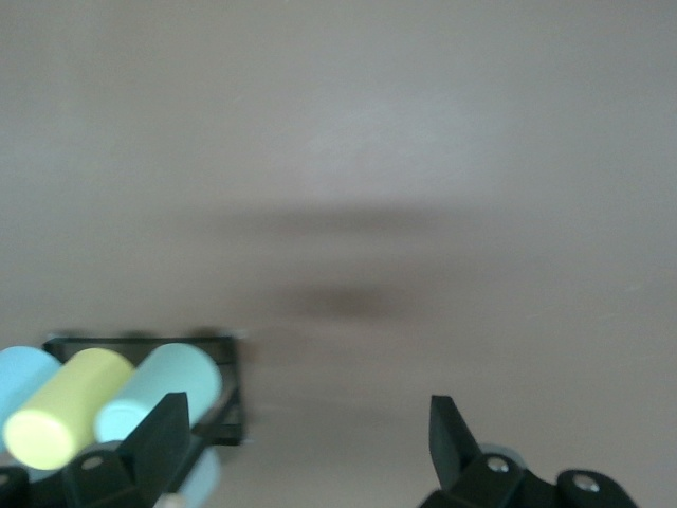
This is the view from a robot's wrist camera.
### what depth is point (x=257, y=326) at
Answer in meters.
0.461 meters.

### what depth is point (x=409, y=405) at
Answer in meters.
0.466 meters.

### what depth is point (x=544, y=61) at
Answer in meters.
0.387 meters.

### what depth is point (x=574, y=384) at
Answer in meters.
0.446 meters.

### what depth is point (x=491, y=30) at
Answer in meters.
0.385 meters.

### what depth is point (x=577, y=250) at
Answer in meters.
0.418 meters.

